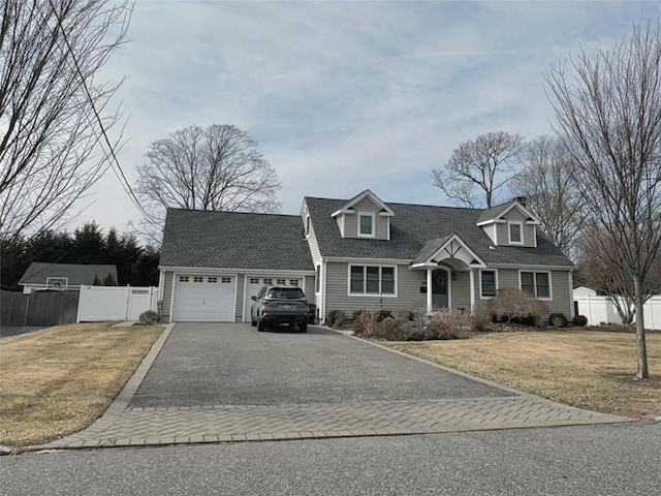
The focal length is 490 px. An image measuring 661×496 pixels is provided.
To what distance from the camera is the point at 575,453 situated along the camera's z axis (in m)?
5.00

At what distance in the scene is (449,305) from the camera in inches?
912

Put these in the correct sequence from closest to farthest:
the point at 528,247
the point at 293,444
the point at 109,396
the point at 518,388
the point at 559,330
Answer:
the point at 293,444 < the point at 109,396 < the point at 518,388 < the point at 559,330 < the point at 528,247

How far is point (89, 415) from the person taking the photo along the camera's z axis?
6.14 meters

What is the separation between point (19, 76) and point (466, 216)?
25.2 m

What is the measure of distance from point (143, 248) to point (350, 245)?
28.3 metres

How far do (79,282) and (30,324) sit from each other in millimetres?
13943

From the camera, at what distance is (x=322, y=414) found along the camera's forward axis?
6.57 meters

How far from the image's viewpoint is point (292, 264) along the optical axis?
2388 cm

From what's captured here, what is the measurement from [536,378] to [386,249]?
14.4m

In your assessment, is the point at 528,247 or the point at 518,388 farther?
the point at 528,247

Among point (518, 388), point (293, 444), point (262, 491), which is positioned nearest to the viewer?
point (262, 491)

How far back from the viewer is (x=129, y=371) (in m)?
9.26

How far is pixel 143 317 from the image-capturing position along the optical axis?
67.6 ft

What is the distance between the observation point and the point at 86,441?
5141mm

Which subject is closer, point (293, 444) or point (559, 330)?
point (293, 444)

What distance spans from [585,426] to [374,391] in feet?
10.5

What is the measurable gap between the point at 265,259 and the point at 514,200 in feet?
45.1

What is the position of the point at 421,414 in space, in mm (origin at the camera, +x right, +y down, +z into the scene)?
(1256, 2292, 6695)

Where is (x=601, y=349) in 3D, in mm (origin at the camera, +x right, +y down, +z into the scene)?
(7865, 2951, 14133)

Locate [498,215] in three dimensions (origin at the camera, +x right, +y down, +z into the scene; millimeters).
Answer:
(8876, -1721, 25766)

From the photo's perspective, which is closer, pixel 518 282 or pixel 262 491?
pixel 262 491

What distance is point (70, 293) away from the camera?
2664 centimetres
